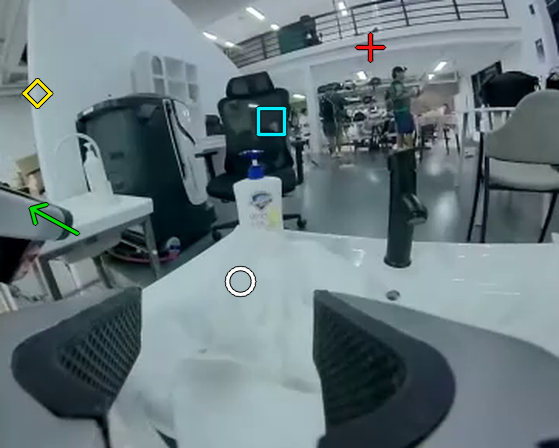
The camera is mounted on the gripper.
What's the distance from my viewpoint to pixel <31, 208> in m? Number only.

0.1

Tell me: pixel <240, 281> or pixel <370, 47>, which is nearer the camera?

pixel <240, 281>

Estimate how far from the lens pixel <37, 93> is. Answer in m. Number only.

0.8

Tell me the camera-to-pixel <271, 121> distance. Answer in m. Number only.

1.5

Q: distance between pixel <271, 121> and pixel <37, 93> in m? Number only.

1.6

